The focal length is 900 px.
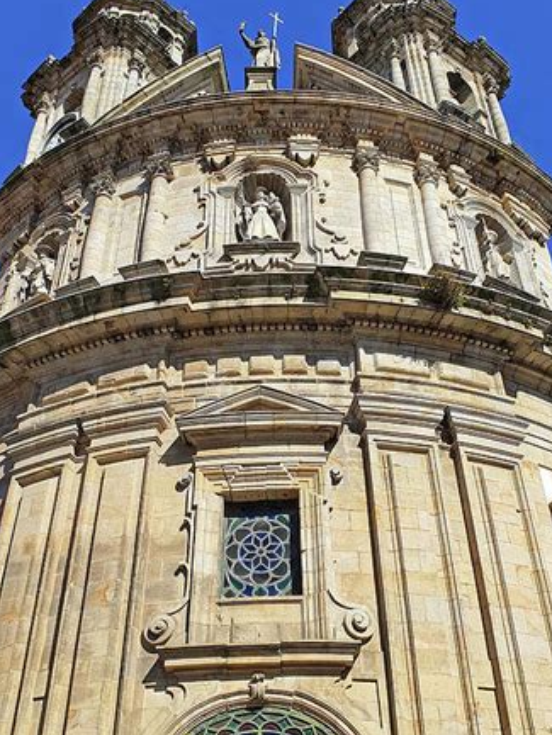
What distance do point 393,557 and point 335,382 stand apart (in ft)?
9.99

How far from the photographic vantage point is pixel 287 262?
15.5 metres

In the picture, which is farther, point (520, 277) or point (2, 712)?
point (520, 277)

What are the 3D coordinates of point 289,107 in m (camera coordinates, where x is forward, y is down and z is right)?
(18.10, -5.10, 0.26)

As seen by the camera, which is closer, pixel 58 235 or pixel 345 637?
pixel 345 637

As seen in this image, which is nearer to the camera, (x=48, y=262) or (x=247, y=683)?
(x=247, y=683)

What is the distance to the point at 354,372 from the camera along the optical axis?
13.8 m

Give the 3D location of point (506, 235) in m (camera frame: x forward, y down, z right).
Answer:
(18.80, -2.70, 4.72)

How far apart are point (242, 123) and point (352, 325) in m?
6.07

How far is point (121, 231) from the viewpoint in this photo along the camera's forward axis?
17398 mm

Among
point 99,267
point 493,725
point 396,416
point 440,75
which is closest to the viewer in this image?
point 493,725

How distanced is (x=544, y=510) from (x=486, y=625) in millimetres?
2501

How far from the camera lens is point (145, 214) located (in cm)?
1721

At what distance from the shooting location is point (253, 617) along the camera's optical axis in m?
11.3

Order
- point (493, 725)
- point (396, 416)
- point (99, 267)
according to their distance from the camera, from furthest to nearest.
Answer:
1. point (99, 267)
2. point (396, 416)
3. point (493, 725)

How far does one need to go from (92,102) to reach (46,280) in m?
8.03

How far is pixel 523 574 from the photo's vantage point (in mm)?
12062

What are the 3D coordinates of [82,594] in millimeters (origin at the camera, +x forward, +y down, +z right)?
(11789, 3016, -2567)

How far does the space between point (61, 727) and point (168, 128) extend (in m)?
12.0

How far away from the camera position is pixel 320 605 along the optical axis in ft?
37.1

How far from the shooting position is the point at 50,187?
19549 millimetres

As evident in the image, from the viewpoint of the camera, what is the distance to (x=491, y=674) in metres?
10.9

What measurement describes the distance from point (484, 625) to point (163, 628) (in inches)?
160
